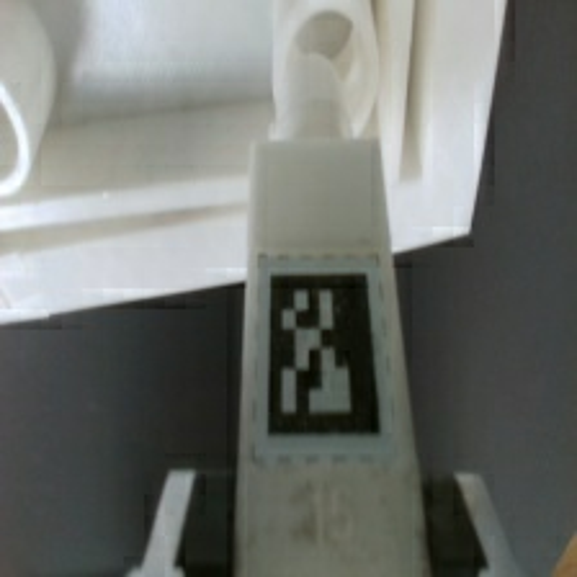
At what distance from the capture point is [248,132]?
150 mm

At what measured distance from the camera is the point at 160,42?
15.0 cm

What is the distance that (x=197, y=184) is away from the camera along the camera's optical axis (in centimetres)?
14.3

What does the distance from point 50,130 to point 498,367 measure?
9.30 inches

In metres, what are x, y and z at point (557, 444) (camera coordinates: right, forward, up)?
(0.178, 0.274, -0.061)

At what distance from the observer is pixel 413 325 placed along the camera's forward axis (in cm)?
22.2

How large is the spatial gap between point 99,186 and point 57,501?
0.219 m

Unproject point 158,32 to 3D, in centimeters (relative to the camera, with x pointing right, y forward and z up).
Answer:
(-4.9, 14.8, 5.1)

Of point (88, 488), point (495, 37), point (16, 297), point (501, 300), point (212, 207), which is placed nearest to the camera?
point (495, 37)

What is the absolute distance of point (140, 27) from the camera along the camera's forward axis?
5.80 inches

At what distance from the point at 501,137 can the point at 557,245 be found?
0.054 m

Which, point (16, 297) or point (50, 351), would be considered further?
point (50, 351)

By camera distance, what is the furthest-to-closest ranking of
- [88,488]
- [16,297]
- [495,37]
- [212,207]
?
[88,488] > [16,297] > [212,207] > [495,37]

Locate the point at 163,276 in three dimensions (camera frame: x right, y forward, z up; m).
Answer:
(-0.051, 0.162, 0.002)

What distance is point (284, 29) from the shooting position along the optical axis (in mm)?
119

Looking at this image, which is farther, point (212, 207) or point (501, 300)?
point (501, 300)

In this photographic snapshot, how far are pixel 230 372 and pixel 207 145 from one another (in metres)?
0.107

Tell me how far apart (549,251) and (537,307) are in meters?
0.024

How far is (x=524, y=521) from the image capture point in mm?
324

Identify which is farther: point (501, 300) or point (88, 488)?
point (88, 488)

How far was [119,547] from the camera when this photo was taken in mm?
338

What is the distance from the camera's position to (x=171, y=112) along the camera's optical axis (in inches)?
6.28
